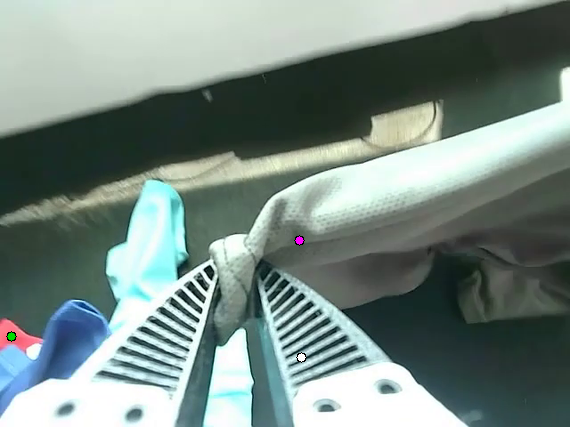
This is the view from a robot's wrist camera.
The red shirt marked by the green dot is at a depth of 34.6 centimeters.
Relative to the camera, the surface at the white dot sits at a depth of 8.9 centimeters.
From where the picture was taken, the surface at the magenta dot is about 12.7 centimeters away.
